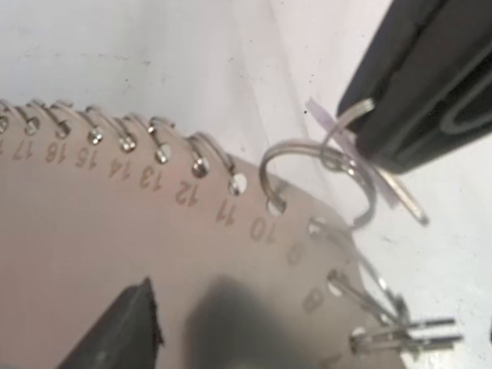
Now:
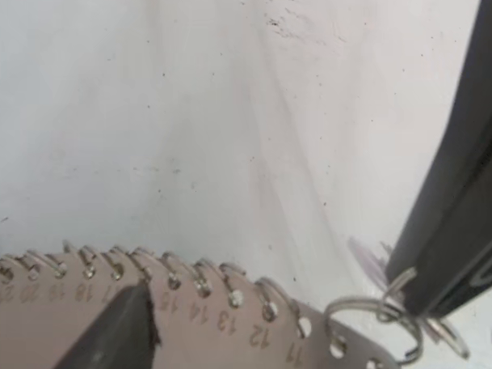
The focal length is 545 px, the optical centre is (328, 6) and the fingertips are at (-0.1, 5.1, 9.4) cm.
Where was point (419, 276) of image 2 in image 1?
[377, 110]
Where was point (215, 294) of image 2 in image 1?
[140, 149]
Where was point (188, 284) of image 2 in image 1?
[110, 138]
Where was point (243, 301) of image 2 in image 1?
[171, 156]
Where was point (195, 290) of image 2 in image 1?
[118, 145]
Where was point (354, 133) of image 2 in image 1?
[342, 46]
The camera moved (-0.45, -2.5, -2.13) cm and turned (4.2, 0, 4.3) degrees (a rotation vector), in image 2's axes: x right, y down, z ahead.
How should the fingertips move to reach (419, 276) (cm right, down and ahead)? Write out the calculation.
Same point in image 1: (377, 110)
Lens distortion: small, but non-square pixels can throw off triangulation
Estimated depth ≈ 10.8 cm
Right of the camera ≈ 1.8 cm
Down from the camera ≈ 5.0 cm
Offset = (right, down, depth) − fingertips = (1.8, 5.0, 10.8) − (-0.1, 5.1, 9.4) = (1.9, -0.1, 1.4) cm
Between the fingers? maybe
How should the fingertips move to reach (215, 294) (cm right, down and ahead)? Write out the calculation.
Same point in image 1: (140, 149)
Lens distortion: small, but non-square pixels can throw off triangulation
Estimated depth ≈ 14.2 cm
Right of the camera ≈ -2.9 cm
Down from the camera ≈ 7.0 cm
Offset = (right, down, depth) − fingertips = (-2.9, 7.0, 14.2) − (-0.1, 5.1, 9.4) = (-2.8, 1.9, 4.8) cm
Between the fingers? no
